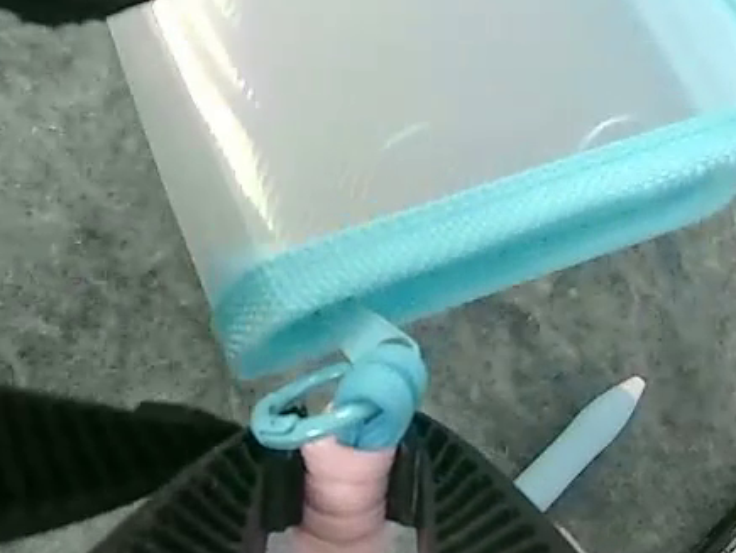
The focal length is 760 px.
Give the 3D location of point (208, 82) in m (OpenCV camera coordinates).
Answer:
(-0.041, -0.050, 0.201)

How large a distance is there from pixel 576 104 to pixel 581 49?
0.64 inches

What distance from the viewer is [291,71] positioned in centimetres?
20.5

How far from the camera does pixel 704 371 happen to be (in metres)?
0.215

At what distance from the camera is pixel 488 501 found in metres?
0.105

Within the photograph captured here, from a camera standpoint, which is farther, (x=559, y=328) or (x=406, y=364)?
(x=559, y=328)

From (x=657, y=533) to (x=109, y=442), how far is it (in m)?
0.157

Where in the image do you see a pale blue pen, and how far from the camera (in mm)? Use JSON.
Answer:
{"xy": [577, 433], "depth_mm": 202}

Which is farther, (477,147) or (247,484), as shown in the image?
(477,147)

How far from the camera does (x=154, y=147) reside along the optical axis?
20.5cm

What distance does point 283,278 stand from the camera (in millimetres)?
143

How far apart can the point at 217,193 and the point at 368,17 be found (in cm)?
6.4

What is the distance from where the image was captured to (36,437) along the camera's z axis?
0.111 metres

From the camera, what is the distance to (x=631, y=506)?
0.210m

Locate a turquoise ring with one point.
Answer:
(285, 430)

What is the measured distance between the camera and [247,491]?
0.360ft

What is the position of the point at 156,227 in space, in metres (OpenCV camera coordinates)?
(-0.056, -0.013, 0.204)

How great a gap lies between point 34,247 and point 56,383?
0.116 feet
